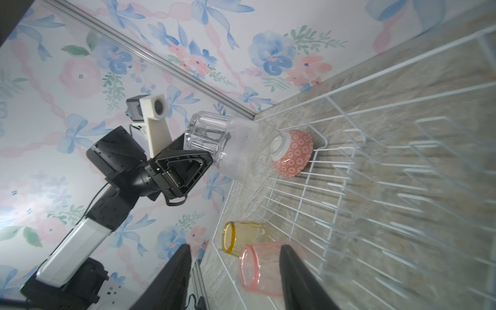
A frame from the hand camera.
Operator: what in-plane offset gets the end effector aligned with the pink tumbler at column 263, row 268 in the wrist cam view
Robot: Right by 4.6 centimeters and down by 17.8 centimeters
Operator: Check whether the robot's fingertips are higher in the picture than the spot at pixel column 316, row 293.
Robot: Yes
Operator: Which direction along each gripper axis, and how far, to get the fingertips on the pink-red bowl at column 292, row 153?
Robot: Right by 13.0 centimeters, down by 8.0 centimeters and forward by 27.6 centimeters
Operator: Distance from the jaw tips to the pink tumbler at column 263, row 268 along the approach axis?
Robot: 10.3 centimeters
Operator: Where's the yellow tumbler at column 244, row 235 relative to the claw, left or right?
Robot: Right
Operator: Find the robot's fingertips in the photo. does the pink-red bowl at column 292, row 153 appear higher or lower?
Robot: Higher
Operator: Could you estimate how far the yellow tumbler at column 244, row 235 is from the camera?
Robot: 37.8 centimeters
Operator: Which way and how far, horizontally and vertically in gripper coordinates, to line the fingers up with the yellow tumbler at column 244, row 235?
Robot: Right by 2.4 centimeters and down by 23.0 centimeters
